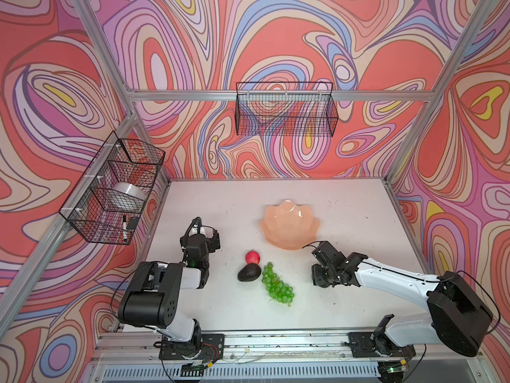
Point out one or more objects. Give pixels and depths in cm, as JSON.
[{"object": "green fake grape bunch", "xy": [282, 292], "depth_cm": 82.2}, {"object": "dark avocado", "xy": [250, 272], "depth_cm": 85.4}, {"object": "silver tape roll", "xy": [138, 192], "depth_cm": 75.3}]
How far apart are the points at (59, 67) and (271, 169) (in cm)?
86.9
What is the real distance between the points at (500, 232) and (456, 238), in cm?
17.0
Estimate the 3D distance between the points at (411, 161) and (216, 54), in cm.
96.6
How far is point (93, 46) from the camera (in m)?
0.760
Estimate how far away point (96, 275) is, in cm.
76.6
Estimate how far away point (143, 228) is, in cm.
106.2
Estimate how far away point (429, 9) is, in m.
0.747
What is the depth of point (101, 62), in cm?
79.3
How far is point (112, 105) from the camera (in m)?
0.856
